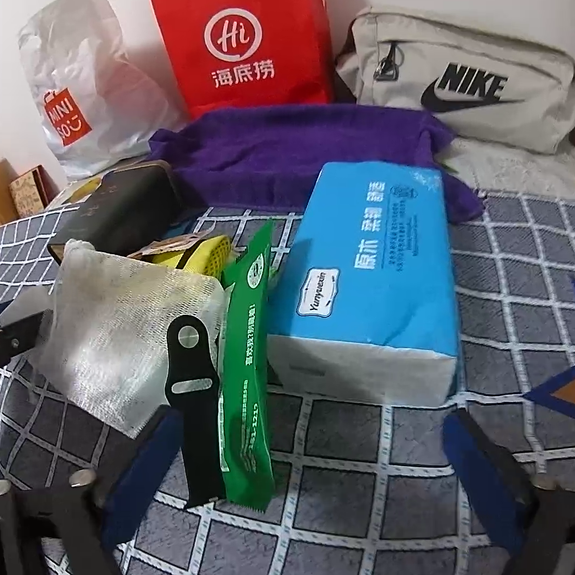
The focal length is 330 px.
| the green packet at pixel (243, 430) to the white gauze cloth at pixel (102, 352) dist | 3.5 in |
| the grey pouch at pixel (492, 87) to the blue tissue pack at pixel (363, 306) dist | 15.2 in |
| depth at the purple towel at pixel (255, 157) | 14.2 in |
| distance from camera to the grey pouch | 11.8 in |
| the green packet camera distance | 4.9 in |
